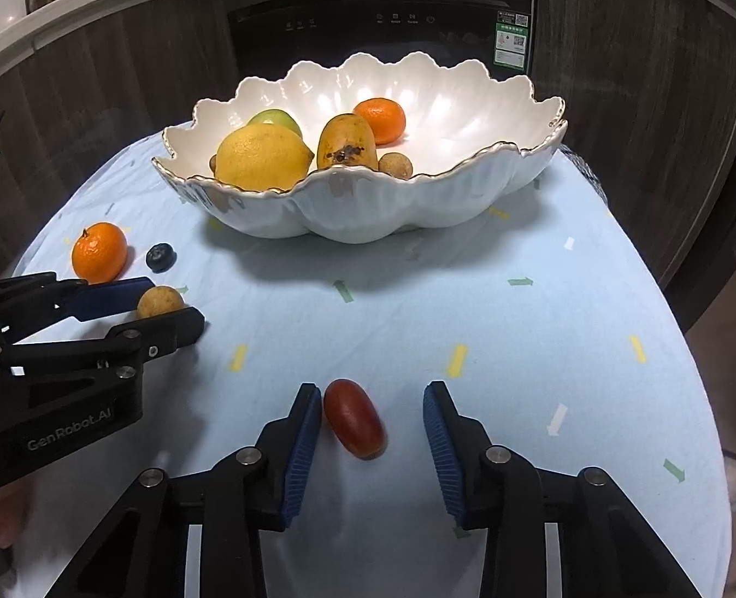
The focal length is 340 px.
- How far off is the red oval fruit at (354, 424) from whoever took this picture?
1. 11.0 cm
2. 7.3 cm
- 1.
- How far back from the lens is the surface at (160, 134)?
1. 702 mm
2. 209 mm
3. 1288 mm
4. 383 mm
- 4.
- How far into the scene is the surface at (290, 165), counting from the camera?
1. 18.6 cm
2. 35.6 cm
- 1.
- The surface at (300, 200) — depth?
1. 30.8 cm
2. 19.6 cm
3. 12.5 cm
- 3.
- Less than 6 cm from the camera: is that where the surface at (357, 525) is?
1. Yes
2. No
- 2.
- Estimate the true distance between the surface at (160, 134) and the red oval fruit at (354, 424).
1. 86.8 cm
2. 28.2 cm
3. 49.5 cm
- 3.
